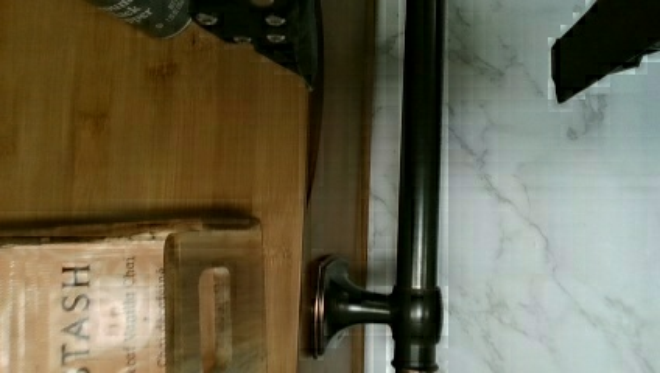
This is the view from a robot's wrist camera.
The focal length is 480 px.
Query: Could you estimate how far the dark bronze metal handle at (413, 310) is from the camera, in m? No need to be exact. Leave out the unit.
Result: 0.24
